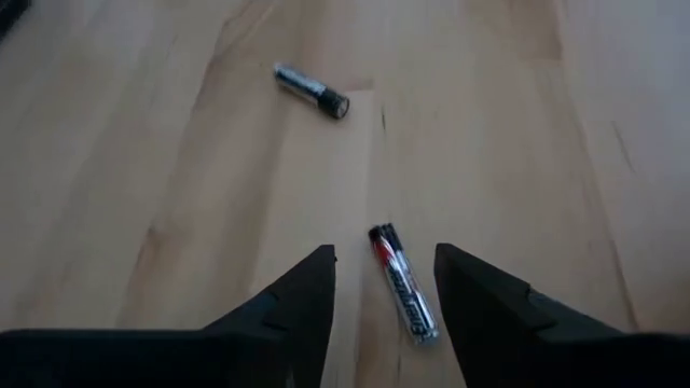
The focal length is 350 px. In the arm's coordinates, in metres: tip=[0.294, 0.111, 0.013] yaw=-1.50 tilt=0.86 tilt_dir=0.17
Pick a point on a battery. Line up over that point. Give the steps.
Battery: at (413, 306)
Where the gripper would land: (383, 274)
Gap right in the image ≈ 0.009 m
Gap up in the image ≈ -0.012 m
Image right, in the arm's axes = (cos(yaw), sin(yaw)) = (cos(-1.50), sin(-1.50)) = (0.071, -0.997)
Image up, in the arm's axes = (-sin(yaw), cos(yaw)) = (0.997, 0.071)
Move = gap right * image right + gap up * image up = 0.009 * (0.071, -0.997) + (-0.012) * (0.997, 0.071) = (-0.011, -0.010) m
Goal = tip + move = (0.294, 0.111) + (-0.011, -0.010) = (0.283, 0.101) m
Distance to move = sqrt((-0.011)^2 + (-0.010)^2) = 0.015 m
Lined up to begin with (within 0.02 m)? 0.015 < 0.02, so yes
